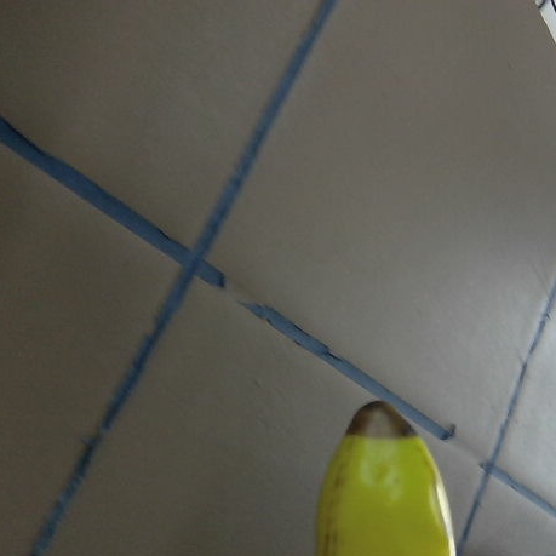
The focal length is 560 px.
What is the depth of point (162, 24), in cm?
30.2
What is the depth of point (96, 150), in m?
0.287
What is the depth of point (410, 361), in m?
0.473
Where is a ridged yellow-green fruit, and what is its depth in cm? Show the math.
Pixel: (383, 514)
Opposite edges: (322, 491), (443, 491)
Size in the image = 443 − 322 = 121 px
Actual size ≈ 4.2 cm
Depth = focal length × actual size ÷ size in the image = 560 × 4.2 ÷ 121 = 19.4 cm
